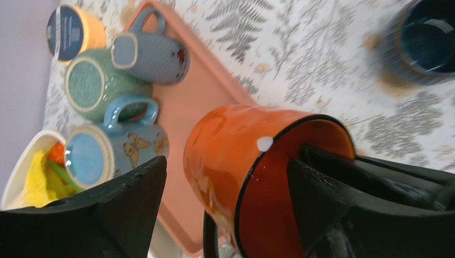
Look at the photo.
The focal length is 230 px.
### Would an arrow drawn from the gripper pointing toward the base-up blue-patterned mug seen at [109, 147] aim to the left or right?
left

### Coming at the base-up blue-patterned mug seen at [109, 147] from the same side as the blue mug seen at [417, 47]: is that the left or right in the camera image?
right

